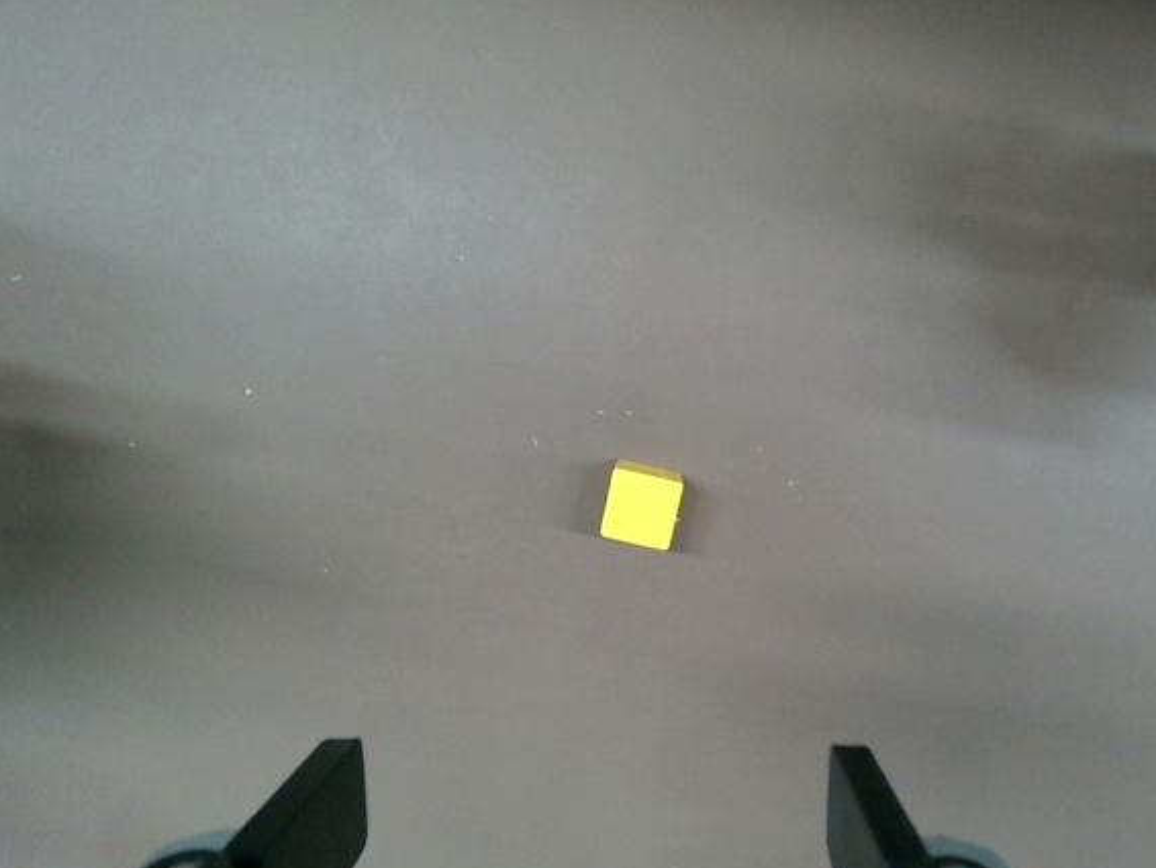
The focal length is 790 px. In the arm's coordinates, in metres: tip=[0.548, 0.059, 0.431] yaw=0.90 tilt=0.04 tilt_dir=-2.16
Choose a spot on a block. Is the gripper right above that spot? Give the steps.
Block: at (642, 505)
Going straight down, the gripper lands at: (657, 493)
Gap right in the picture ≈ -0.012 m
Gap up in the picture ≈ -0.008 m
Picture right, in the arm's axes = (cos(yaw), sin(yaw)) = (cos(0.90), sin(0.90)) = (0.622, 0.783)
Picture up, in the arm's axes = (-sin(yaw), cos(yaw)) = (-0.783, 0.622)
Move = gap right * picture right + gap up * picture up = -0.012 * (0.622, 0.783) + (-0.008) * (-0.783, 0.622) = (-0.001, -0.014) m
New position = tip + move = (0.548, 0.059) + (-0.001, -0.014) = (0.547, 0.045) m
Length of the move = sqrt((-0.001)^2 + (-0.014)^2) = 0.014 m
Lined up (within 0.02 m)? 0.014 < 0.02, so yes
